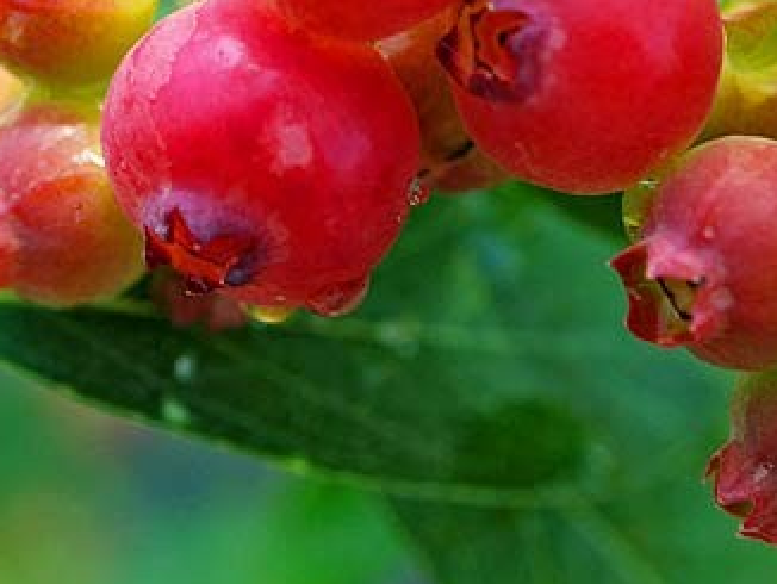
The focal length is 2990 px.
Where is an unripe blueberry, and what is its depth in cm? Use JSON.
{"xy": [260, 156], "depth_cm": 11.2}
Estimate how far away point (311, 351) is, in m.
0.150
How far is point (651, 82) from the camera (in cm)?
11.3
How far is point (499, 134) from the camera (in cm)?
11.5
